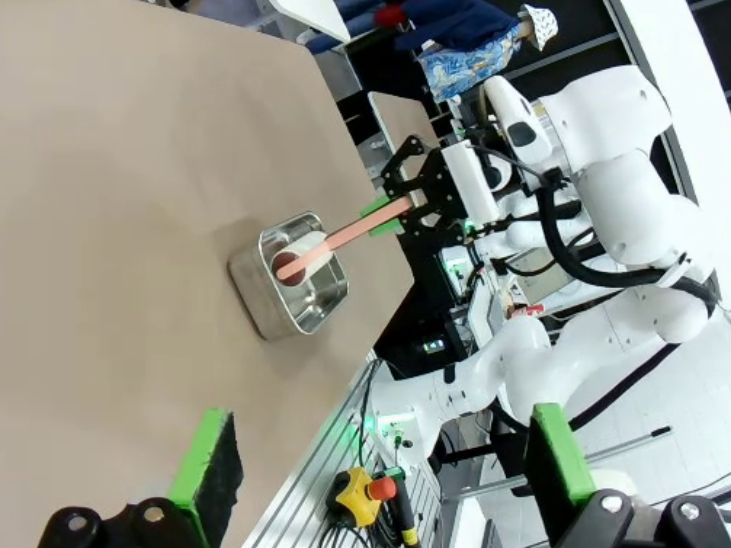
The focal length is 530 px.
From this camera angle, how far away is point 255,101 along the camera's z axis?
786mm

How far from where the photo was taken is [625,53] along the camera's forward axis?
3944 millimetres

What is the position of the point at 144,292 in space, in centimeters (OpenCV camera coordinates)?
(-20.0, 1.7, 45.0)

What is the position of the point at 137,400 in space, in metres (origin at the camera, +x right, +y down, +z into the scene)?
(-0.188, 0.104, 0.399)

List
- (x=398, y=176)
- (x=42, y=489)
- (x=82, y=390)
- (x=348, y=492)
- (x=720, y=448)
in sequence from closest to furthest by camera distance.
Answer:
(x=42, y=489)
(x=82, y=390)
(x=398, y=176)
(x=348, y=492)
(x=720, y=448)

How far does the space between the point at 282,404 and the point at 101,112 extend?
14.55 inches

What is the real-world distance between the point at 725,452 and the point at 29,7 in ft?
12.232

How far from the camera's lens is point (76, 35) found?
454mm

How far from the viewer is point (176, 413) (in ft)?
1.423

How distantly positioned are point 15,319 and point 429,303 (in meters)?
1.960

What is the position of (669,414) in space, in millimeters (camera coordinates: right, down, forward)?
(2207, 1031, 3315)

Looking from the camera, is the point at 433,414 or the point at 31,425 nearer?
the point at 31,425

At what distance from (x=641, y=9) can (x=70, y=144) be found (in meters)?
4.584

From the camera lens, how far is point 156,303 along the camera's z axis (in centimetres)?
45.9

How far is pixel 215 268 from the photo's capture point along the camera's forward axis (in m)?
0.563

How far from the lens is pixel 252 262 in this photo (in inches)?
21.96

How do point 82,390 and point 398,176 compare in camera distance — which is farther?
point 398,176

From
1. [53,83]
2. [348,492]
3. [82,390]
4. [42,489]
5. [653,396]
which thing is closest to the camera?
[42,489]

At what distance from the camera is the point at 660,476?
285.1 cm

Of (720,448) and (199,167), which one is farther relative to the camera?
(720,448)

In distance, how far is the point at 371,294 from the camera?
938 millimetres

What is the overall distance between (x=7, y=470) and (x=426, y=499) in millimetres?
1073

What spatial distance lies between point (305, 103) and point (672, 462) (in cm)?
325.2
